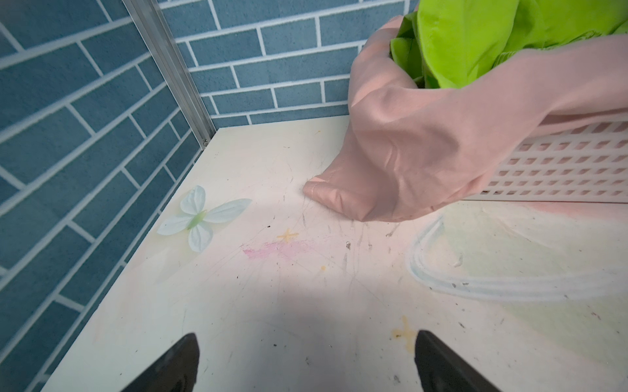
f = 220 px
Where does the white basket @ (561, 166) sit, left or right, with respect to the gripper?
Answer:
Right
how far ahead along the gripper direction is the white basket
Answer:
10.9 cm
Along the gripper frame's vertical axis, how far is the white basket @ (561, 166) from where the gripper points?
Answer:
4.1 cm up
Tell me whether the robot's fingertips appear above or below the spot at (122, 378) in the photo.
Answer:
Above
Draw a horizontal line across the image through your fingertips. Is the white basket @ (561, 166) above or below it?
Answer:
Above
